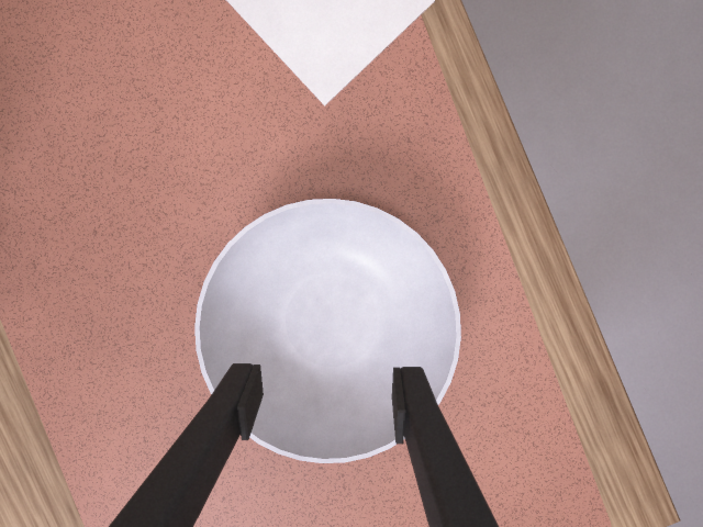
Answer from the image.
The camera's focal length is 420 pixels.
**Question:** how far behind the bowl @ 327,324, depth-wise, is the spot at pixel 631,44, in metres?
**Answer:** 0.925

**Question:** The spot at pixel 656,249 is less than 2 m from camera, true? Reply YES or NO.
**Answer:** YES.

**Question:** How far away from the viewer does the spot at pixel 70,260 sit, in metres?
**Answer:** 0.312

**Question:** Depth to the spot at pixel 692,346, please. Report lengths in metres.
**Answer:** 1.256

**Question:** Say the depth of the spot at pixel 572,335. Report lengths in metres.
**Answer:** 0.311

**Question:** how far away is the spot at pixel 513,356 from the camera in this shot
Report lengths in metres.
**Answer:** 0.311

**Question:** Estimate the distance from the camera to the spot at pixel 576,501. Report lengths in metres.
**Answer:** 0.313

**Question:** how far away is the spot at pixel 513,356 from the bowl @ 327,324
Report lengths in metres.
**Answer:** 0.140

